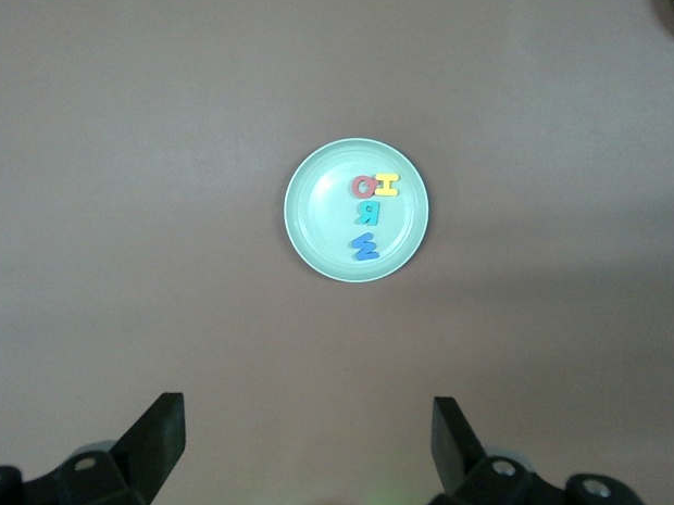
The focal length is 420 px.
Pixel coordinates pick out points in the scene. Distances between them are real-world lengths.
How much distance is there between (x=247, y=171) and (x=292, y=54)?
6.71 inches

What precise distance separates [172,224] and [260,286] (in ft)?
0.520

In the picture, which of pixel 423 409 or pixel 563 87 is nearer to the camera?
pixel 563 87

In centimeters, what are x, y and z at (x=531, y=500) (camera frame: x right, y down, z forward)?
(4.5, 5.8, 9.7)

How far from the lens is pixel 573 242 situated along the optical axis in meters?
0.606

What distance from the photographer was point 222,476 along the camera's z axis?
0.685 meters

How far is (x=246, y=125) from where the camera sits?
0.595m

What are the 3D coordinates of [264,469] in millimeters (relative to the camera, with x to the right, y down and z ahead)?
(-118, 356, 680)

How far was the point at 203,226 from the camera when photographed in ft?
2.034

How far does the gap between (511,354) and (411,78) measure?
43.0cm

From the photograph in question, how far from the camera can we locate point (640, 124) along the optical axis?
1.892ft

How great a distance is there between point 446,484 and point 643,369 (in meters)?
0.672

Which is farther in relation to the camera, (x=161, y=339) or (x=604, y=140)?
(x=161, y=339)

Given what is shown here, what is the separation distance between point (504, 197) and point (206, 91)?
446 mm

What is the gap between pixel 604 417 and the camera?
0.648 metres

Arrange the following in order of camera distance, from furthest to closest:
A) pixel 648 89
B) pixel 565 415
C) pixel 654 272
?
pixel 565 415 > pixel 654 272 > pixel 648 89

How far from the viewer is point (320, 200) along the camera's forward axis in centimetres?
60.3

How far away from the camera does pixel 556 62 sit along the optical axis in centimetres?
56.7

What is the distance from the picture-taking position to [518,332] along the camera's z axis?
63.0cm

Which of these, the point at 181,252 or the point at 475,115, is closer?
the point at 475,115

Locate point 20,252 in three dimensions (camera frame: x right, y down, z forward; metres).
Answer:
(-0.482, 0.000, 0.635)

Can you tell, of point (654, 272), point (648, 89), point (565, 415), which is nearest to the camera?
point (648, 89)
